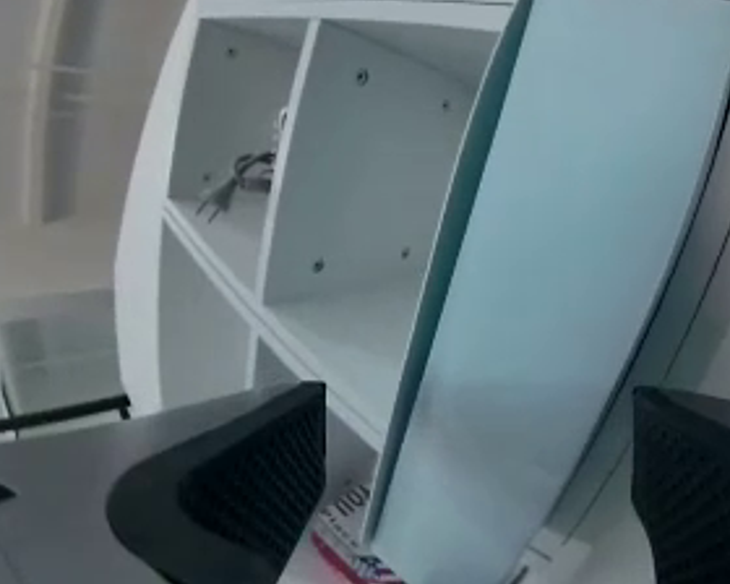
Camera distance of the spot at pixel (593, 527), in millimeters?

184 mm

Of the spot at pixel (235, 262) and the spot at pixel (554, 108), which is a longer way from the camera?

The spot at pixel (235, 262)

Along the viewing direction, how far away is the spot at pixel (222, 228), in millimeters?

526 mm

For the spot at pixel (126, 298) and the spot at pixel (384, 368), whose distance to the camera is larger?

The spot at pixel (126, 298)

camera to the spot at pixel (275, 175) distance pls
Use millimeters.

341 mm

